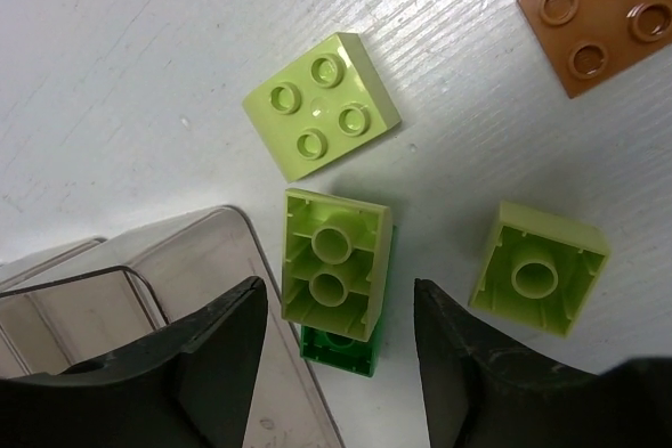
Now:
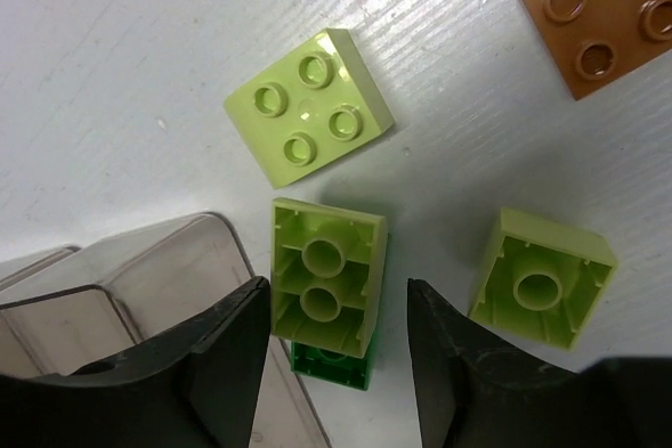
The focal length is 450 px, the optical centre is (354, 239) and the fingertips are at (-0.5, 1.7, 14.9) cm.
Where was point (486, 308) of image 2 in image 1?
[486, 295]
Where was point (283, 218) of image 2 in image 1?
[295, 207]
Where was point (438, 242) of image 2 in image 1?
[442, 234]
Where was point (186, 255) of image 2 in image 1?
[204, 245]
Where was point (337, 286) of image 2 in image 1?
[344, 272]
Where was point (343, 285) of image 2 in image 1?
[350, 272]
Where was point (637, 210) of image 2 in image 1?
[632, 204]
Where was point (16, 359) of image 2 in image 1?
[39, 338]
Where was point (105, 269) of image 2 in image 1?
[128, 256]
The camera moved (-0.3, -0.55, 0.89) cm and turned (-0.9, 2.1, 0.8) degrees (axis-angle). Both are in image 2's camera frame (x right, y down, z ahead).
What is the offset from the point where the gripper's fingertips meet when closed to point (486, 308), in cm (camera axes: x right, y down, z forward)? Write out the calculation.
In image 1: (486, 295)
Lens distortion: small
Corrected for the turn = (486, 295) rotated by (0.9, -2.1, -0.8) degrees = (469, 286)
Disparity in y = 286 − 308 = -22 px
Pixels from centre = 286 − 239 = 47 px
Depth = (focal length × move down − pixels from centre × move ahead) / disparity = (450 × (-0.55) − 47 × 0.89) / (-22) = (-247.5 − 41.83) / (-22) = -289.33 / (-22) = 13.2 cm
Right of the camera = (x − centre x) × depth / focal length = (486 − 354) × 13.2 / 450 = 3.9 cm
Down from the camera = (y − centre y) × depth / focal length = (308 − 239) × 13.2 / 450 = 2.0 cm
From the fingertips = (right, down, depth) − fingertips = (3.9, 2.0, 13.2) − (-0.5, 1.7, 14.9) = (4.4, 0.3, -1.7) cm
Would the fingertips close on that exact spot? maybe
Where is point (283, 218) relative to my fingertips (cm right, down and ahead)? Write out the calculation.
In image 1: (295, 207)
Lens distortion: small
Corrected for the turn = (295, 207) rotated by (0.9, -2.1, -0.8) degrees = (278, 201)
Disparity in y = 201 − 218 = -17 px
Pixels from centre = 201 − 239 = -38 px
Depth = (focal length × move down − pixels from centre × move ahead) / disparity = (450 × (-0.55) − (-38) × 0.89) / (-17) = (-247.5 − (-33.82)) / (-17) = -213.68 / (-17) = 12.6 cm
Right of the camera = (x − centre x) × depth / focal length = (283 − 354) × 12.6 / 450 = -2.0 cm
Down from the camera = (y − centre y) × depth / focal length = (218 − 239) × 12.6 / 450 = -0.6 cm
From the fingertips = (right, down, depth) − fingertips = (-2.0, -0.6, 12.6) − (-0.5, 1.7, 14.9) = (-1.5, -2.3, -2.3) cm
Would the fingertips close on that exact spot? no
